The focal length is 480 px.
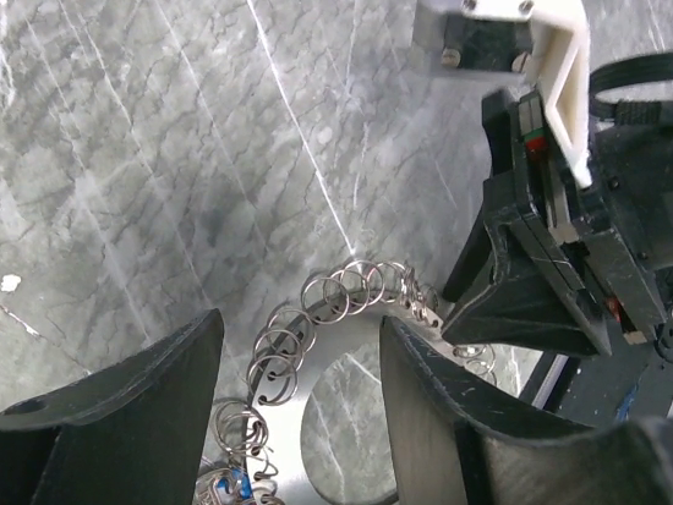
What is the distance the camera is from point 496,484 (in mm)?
53

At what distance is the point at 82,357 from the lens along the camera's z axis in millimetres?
182

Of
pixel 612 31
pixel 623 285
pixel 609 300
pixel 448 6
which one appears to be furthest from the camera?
pixel 612 31

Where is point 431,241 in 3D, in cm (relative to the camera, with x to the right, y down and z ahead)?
(5.4, -0.6, 27.5)

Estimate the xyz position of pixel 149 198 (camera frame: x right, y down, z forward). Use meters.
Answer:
(-0.078, -0.022, 0.198)

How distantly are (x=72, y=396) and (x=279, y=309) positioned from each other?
0.148m

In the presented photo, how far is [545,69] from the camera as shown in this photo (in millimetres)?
141

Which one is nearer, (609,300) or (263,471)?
(609,300)

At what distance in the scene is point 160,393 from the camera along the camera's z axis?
92 millimetres

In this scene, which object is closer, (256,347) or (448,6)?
(448,6)

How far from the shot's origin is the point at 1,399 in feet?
0.551

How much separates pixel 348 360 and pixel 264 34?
6.45 inches

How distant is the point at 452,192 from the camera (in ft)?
0.934

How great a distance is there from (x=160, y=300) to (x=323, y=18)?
161 millimetres

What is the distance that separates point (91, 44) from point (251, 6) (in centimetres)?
7.6

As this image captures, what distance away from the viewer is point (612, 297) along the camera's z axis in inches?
7.63

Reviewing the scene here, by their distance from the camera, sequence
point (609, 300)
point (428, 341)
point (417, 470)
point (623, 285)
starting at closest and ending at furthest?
1. point (417, 470)
2. point (623, 285)
3. point (609, 300)
4. point (428, 341)

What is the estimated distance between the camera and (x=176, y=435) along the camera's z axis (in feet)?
0.336

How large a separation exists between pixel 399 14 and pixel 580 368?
0.866 feet

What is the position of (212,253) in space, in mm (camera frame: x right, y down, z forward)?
(-55, 1, 210)

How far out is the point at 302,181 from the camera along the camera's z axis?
23.5 cm

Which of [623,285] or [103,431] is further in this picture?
[623,285]

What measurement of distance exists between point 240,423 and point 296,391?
3.1cm
